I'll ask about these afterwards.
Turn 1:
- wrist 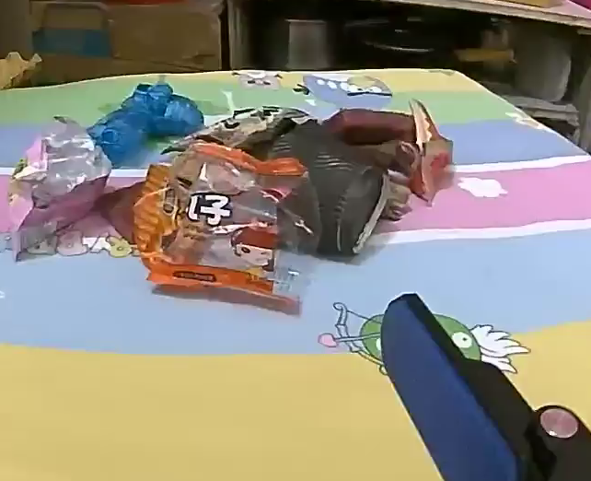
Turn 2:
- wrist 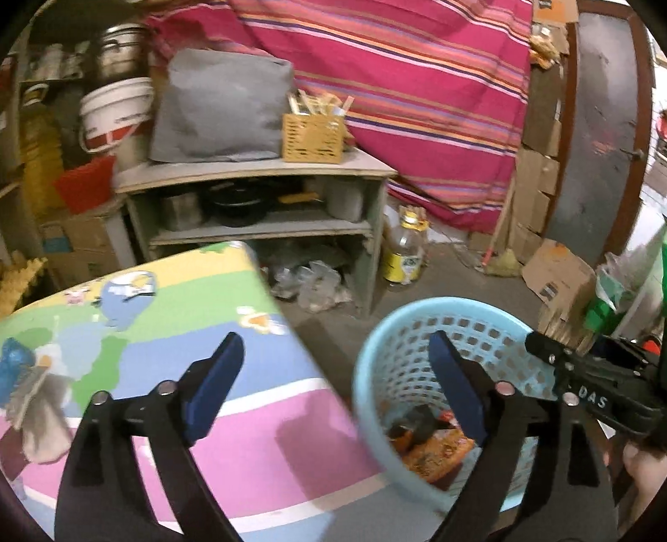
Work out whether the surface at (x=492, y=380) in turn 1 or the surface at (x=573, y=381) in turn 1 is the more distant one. surface at (x=573, y=381) in turn 1
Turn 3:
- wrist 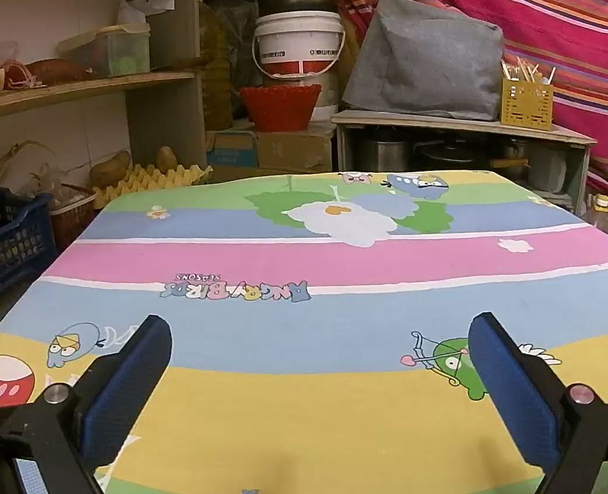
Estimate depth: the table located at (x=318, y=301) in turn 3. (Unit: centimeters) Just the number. 30.7
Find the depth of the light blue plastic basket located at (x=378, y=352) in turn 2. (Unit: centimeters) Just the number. 24.0
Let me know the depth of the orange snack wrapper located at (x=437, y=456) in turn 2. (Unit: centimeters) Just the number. 27.1
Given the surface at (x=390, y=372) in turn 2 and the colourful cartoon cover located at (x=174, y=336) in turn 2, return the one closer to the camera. colourful cartoon cover located at (x=174, y=336) in turn 2
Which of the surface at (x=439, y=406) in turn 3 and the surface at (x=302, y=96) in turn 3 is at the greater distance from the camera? surface at (x=302, y=96) in turn 3
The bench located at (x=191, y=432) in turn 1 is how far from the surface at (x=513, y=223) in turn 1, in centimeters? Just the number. 28.5
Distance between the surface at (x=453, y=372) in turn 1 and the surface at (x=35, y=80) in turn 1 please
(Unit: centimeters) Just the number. 100.5
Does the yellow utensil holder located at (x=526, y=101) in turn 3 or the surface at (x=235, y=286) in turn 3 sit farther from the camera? yellow utensil holder located at (x=526, y=101) in turn 3
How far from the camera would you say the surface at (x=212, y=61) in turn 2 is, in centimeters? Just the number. 49.5
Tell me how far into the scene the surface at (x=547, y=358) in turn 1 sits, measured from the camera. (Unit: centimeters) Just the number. 29.3
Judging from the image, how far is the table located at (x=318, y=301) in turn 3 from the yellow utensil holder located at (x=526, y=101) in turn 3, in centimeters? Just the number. 88.3
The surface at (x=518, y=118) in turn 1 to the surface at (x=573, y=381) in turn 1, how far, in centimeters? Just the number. 38.7
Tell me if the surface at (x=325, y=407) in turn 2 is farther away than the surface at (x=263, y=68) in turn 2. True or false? false
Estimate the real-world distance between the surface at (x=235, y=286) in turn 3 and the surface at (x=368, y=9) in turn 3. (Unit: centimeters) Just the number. 124.5
